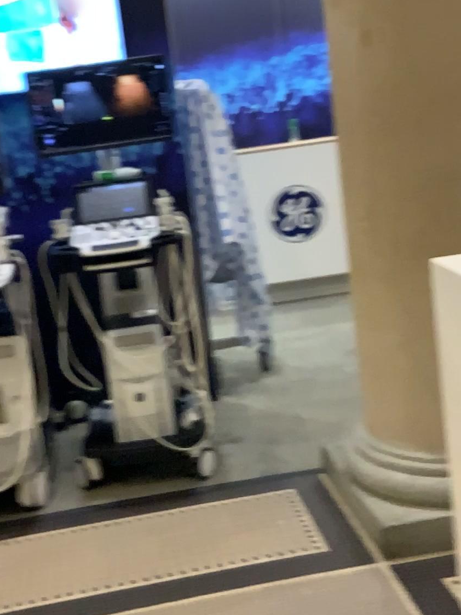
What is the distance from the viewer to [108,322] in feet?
11.7

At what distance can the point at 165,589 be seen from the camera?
2.78 meters

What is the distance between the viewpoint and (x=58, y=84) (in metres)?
3.45

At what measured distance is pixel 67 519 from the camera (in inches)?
129

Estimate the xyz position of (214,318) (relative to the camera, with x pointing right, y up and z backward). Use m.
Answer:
(-0.08, -0.06, -4.53)

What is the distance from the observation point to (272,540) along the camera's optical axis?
3016 mm

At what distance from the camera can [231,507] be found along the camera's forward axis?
3294 millimetres

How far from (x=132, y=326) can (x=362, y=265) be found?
1176 millimetres

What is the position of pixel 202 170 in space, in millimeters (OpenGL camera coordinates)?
(-135, 661, -4226)

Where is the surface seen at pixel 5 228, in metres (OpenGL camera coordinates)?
(-0.89, 0.31, -3.43)

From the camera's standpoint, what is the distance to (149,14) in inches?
157

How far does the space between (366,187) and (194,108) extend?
1624 millimetres

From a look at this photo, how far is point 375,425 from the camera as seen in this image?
2.99 meters

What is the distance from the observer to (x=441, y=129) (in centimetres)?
264

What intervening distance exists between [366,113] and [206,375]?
6.71ft

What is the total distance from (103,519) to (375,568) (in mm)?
1051
